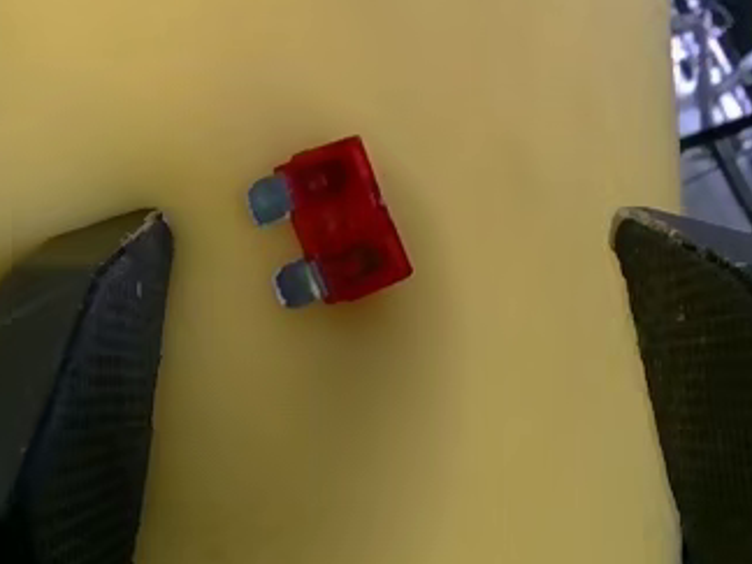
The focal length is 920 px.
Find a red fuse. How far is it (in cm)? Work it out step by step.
Position in the image: (326, 191)
Edges: (303, 155), (351, 300)
Size in the image = sqrt((351 - 303)^2 + (300 - 155)^2) = 153 px
Real size ≈ 1.7 cm
Depth = focal length * real size / size in the image = 920 * 1.7 / 153 = 10.2 cm
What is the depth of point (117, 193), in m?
0.093
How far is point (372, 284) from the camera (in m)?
0.104
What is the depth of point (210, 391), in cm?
9.3
